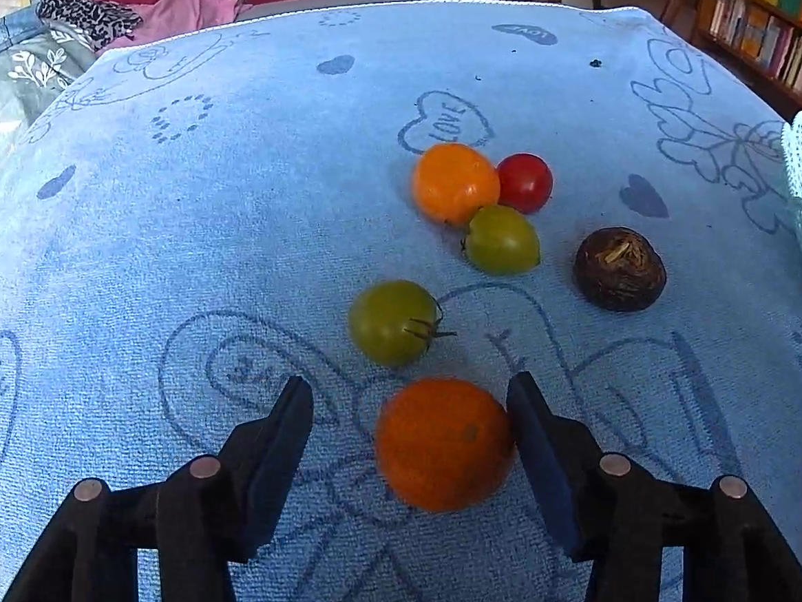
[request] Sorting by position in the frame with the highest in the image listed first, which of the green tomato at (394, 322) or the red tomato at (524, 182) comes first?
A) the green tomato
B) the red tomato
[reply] B)
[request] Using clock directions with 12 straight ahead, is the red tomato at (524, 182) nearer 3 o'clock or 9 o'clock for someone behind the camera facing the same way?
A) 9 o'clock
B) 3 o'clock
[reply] B)
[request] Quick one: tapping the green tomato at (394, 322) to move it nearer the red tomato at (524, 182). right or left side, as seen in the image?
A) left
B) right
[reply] A)
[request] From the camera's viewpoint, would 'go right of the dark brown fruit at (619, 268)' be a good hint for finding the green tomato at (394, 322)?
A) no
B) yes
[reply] A)
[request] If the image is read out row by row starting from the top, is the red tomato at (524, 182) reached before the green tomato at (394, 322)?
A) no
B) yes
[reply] B)
